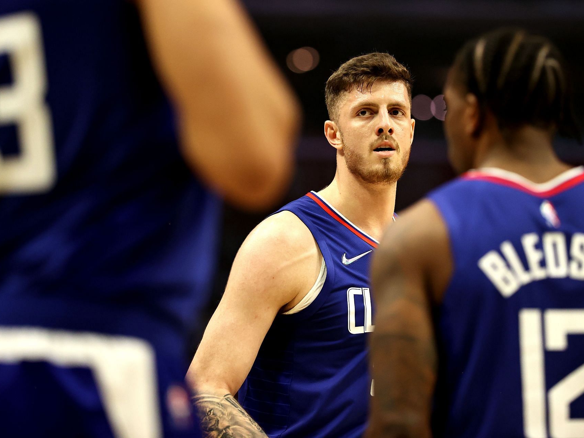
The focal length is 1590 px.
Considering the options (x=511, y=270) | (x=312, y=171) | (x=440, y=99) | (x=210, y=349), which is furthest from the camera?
(x=440, y=99)

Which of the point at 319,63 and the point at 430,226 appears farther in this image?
the point at 319,63

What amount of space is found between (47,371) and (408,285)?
1.45 m

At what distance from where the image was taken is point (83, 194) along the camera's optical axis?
309 cm

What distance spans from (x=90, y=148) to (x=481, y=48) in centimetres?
163

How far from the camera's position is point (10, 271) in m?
3.06

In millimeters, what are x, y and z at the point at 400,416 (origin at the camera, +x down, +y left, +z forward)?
(510, -280, 4115)

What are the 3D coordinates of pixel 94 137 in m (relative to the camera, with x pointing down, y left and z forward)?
(-0.16, 0.38, 3.11)

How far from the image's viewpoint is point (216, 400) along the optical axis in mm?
6084

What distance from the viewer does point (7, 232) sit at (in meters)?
3.07

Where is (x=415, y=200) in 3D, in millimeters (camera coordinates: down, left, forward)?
(-320, -2156, 27877)

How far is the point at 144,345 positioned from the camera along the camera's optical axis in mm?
3004

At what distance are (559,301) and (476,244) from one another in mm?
261

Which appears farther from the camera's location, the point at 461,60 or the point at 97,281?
the point at 461,60

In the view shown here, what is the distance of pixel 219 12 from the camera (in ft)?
9.86

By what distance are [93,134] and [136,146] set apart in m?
0.09

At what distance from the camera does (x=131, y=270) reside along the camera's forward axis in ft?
10.2

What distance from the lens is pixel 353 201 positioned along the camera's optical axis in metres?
7.62

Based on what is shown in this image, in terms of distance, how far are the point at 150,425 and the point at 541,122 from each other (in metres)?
1.82

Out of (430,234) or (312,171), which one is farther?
(312,171)

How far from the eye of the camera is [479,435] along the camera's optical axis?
4216 mm

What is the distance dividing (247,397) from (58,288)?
4159 mm

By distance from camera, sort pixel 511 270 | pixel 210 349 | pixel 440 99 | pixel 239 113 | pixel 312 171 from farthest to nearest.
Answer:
pixel 440 99 → pixel 312 171 → pixel 210 349 → pixel 511 270 → pixel 239 113
